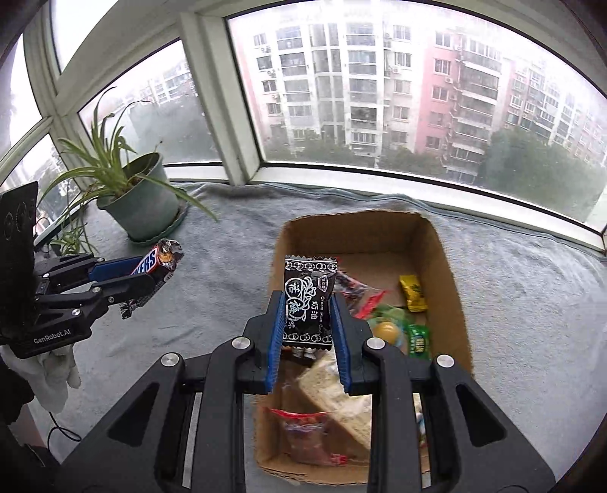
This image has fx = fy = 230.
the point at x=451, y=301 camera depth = 0.183 metres
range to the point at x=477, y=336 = 0.198 metres
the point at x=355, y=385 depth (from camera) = 0.065 metres
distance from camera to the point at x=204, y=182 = 0.434 metres
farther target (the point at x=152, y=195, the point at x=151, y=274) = the point at x=152, y=195
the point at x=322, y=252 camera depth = 0.296 metres
